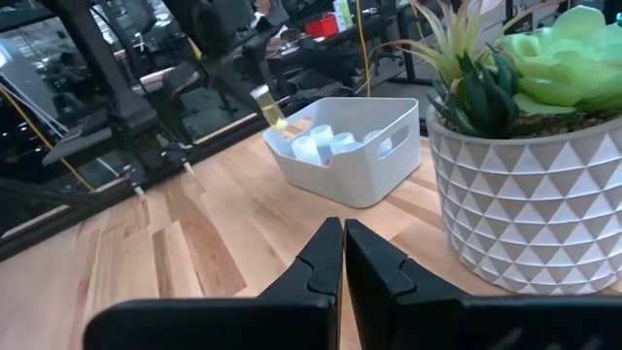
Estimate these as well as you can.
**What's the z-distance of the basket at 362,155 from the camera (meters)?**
Roughly 0.341 metres

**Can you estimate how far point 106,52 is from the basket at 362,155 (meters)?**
Roughly 0.523 metres

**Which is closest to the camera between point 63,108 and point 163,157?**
Point 163,157

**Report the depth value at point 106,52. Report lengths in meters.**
Roughly 0.563 metres

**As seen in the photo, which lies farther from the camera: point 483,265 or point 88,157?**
Point 88,157

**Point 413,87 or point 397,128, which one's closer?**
Point 397,128

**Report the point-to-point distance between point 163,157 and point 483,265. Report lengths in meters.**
Roughly 0.653 metres

